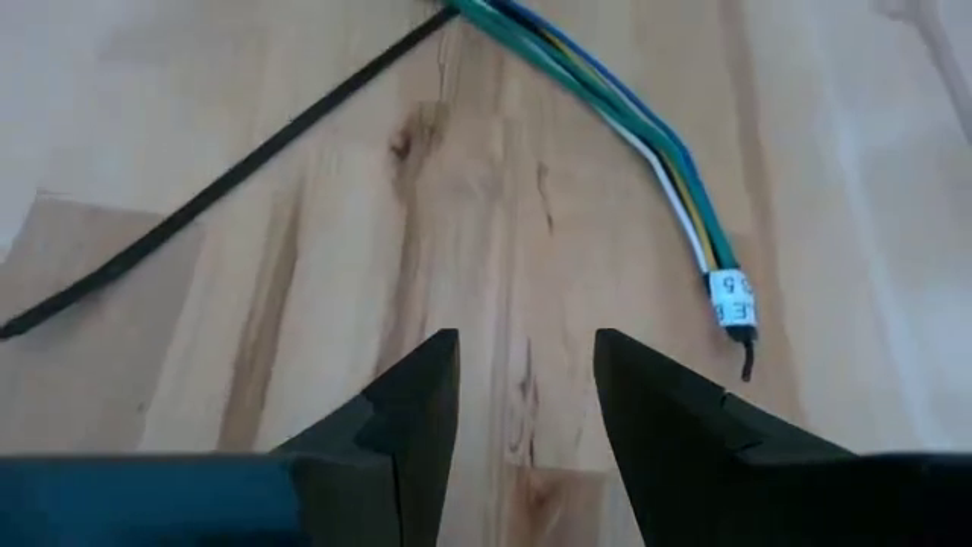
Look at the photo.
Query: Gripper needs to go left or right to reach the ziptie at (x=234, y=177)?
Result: Left.
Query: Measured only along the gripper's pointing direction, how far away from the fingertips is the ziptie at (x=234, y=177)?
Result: 4.9 cm.
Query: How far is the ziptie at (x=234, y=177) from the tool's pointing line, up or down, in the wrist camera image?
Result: Up 3.2 cm.
